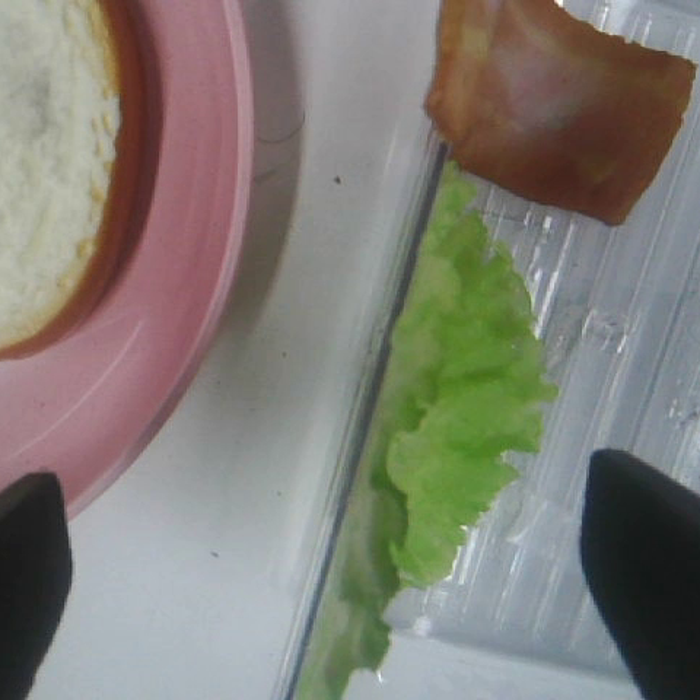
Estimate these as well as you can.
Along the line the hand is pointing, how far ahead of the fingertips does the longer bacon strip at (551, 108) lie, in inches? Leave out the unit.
3.1
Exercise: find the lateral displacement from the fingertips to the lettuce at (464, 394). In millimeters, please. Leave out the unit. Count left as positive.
-39
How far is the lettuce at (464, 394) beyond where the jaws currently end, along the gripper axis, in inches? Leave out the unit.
2.4
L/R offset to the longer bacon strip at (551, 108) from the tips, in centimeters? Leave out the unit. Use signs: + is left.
-5.8
